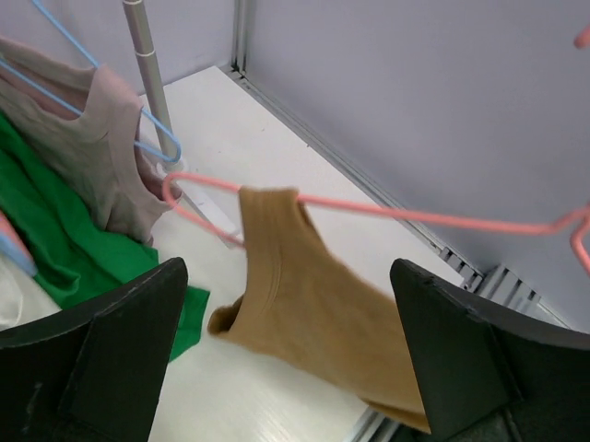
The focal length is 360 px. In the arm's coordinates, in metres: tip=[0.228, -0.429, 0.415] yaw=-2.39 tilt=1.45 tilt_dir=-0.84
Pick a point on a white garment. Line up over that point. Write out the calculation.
White garment: pixel (25, 303)
Where the gripper would land: (233, 401)
Offset right in the image: about -0.195 m
Offset up in the image: about 0.044 m
Image right, in the arm's axes = (cos(yaw), sin(yaw)) = (cos(-2.39), sin(-2.39)) = (-0.731, -0.683)
Image up, in the arm's axes = (-sin(yaw), cos(yaw)) = (0.683, -0.731)
Move = offset right * image right + offset up * image up = -0.195 * (-0.731, -0.683) + 0.044 * (0.683, -0.731) = (0.173, 0.101) m
Target = tip + move = (0.228, -0.429) + (0.173, 0.101) = (0.401, -0.328) m
Length of the move = sqrt(0.173^2 + 0.101^2) = 0.200 m
Lined up already (within 0.02 m)? 0.200 >= 0.02, so no
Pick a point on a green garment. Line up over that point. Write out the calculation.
Green garment: pixel (85, 261)
Where the gripper would land: (233, 401)
Offset right in the image: about -0.212 m
Offset up in the image: about 0.148 m
Image right, in the arm's axes = (cos(yaw), sin(yaw)) = (cos(-2.39), sin(-2.39)) = (-0.731, -0.683)
Image up, in the arm's axes = (-sin(yaw), cos(yaw)) = (0.683, -0.731)
Move = offset right * image right + offset up * image up = -0.212 * (-0.731, -0.683) + 0.148 * (0.683, -0.731) = (0.256, 0.037) m
Target = tip + move = (0.228, -0.429) + (0.256, 0.037) = (0.484, -0.392) m
Length of the move = sqrt(0.256^2 + 0.037^2) = 0.259 m
Lined up already (within 0.02 m)? 0.259 >= 0.02, so no
